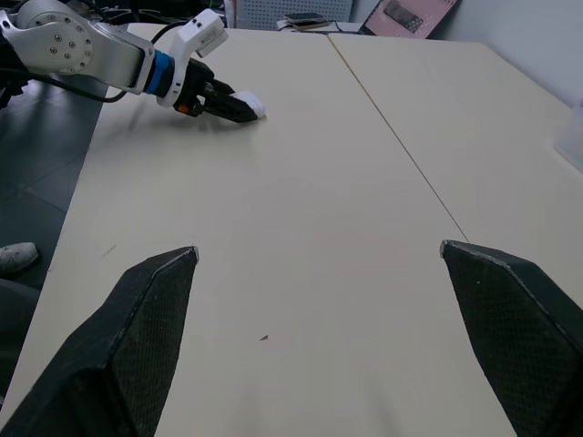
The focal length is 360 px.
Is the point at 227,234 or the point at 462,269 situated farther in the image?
the point at 227,234

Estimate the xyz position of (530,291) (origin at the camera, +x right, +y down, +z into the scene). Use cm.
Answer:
(4.6, 1.4, 6.8)

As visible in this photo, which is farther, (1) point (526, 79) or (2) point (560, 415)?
(1) point (526, 79)

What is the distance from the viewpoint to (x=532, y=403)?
6.6 centimetres

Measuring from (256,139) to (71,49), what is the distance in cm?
20.9

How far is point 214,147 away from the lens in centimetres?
42.1

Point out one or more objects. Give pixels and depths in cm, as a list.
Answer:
- case (253, 103): 45.5 cm

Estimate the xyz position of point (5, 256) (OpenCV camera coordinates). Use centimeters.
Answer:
(-81.1, 10.0, 98.7)

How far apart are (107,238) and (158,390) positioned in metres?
0.268

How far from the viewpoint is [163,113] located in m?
0.456

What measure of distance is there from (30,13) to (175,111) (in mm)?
183

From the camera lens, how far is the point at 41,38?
0.301 m

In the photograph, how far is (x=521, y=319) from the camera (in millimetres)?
69

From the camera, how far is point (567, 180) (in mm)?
483

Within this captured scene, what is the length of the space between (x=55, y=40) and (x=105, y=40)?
0.041 metres

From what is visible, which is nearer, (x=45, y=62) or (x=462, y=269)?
(x=462, y=269)

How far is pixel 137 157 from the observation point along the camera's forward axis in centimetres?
38.7

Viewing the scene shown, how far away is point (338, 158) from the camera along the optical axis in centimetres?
44.3
